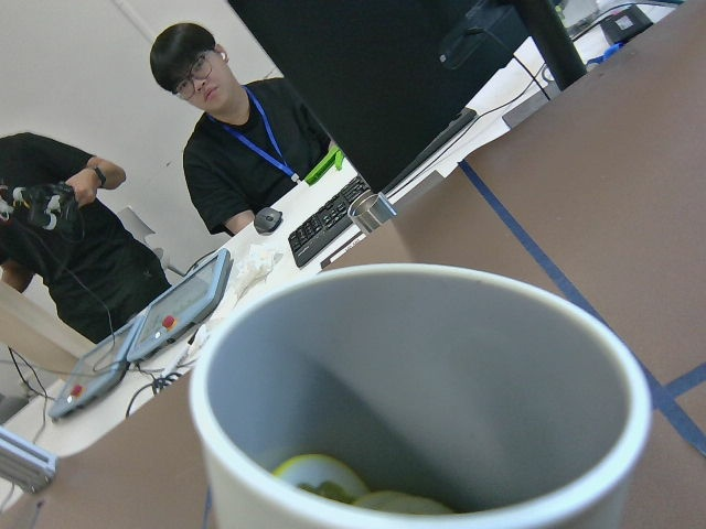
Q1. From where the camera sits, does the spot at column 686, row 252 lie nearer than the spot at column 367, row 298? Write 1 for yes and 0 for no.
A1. 0

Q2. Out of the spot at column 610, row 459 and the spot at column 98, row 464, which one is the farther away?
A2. The spot at column 98, row 464

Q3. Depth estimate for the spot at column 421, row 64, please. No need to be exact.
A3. 25 inches

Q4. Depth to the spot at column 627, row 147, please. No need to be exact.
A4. 19 inches

